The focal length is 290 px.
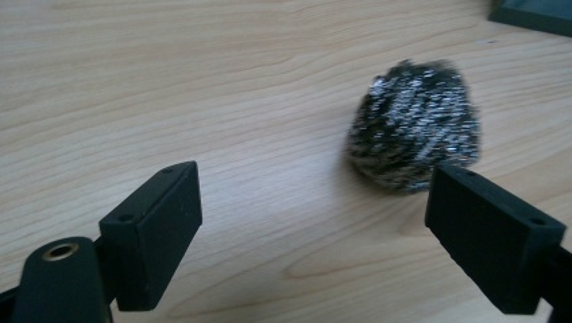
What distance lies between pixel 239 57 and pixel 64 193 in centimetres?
12.9

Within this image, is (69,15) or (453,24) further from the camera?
(453,24)

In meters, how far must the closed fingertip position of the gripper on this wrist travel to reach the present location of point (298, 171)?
0.046

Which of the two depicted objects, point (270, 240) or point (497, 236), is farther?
point (270, 240)

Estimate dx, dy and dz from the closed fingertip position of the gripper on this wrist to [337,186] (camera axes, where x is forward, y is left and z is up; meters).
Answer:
(0.042, -0.017, -0.007)

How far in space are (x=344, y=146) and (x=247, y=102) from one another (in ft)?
0.211

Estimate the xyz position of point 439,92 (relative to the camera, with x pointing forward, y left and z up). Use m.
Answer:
(0.122, -0.065, 0.029)

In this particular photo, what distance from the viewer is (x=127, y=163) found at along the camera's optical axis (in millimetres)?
155

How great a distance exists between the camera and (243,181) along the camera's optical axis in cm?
15.4

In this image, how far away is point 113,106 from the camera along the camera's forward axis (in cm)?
17.1

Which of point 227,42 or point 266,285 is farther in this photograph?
point 227,42

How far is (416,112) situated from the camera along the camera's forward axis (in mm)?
121

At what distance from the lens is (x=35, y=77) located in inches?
7.00

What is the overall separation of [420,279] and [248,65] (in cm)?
15.8

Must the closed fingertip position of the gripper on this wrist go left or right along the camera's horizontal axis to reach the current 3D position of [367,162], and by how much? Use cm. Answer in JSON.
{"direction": "right", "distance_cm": 2.8}

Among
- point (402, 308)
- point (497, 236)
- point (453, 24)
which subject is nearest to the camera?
point (497, 236)

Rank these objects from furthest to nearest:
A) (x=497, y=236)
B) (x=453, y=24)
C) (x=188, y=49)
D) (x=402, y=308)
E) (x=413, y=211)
(x=453, y=24) > (x=188, y=49) > (x=413, y=211) > (x=402, y=308) > (x=497, y=236)

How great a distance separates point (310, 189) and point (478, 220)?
0.086 metres

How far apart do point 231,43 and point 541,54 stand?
230 mm

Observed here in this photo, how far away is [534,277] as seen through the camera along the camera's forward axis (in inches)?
2.52

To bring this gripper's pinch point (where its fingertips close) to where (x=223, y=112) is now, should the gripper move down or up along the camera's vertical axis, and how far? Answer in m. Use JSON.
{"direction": "up", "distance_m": 0.036}

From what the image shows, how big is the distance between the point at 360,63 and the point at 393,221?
0.112m

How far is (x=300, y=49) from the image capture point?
20.5cm

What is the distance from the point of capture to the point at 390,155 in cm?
12.5

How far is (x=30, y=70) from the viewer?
0.180 metres

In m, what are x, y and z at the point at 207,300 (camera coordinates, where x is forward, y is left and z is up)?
(0.125, 0.033, -0.060)

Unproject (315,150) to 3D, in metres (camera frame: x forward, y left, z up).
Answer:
(0.166, -0.017, 0.006)
